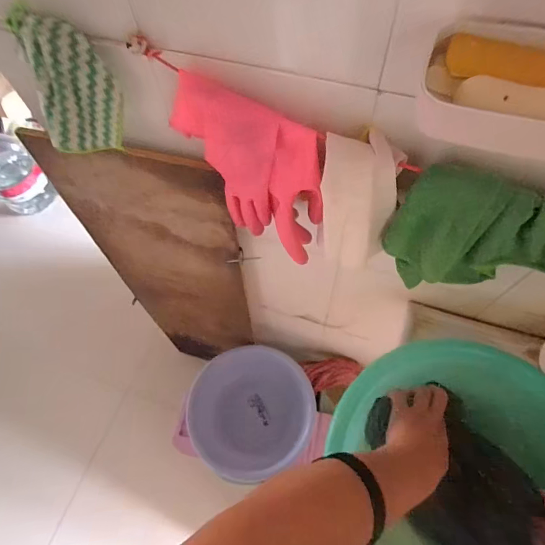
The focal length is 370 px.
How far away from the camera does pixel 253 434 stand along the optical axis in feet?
3.37

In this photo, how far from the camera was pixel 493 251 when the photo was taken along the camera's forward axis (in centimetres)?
38.4

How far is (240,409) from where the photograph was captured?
1042 millimetres

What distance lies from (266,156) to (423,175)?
0.16 meters

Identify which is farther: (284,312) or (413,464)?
(284,312)

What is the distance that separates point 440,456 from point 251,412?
651mm

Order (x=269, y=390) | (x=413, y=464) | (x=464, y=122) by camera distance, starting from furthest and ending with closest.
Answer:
1. (x=269, y=390)
2. (x=413, y=464)
3. (x=464, y=122)

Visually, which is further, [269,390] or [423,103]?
[269,390]

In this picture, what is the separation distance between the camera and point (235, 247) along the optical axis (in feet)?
2.13

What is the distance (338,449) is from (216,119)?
1.362ft

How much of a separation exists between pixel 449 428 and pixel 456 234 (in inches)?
13.20

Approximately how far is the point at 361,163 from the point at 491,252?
16.6 cm

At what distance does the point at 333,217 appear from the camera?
1.308ft

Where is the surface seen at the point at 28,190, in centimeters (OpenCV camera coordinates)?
(-106.5, -35.7, 164.6)

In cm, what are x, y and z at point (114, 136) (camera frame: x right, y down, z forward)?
(-19.8, -17.1, 47.2)

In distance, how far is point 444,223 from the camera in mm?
369

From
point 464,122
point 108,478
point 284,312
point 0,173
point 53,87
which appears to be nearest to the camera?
point 464,122

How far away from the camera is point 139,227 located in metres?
0.69

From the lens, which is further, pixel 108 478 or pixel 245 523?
pixel 108 478

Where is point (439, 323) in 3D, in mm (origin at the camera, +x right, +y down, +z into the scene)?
(288, 88, 642)

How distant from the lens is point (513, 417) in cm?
51.8

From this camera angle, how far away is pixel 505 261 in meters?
0.39

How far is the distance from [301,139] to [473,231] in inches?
7.68
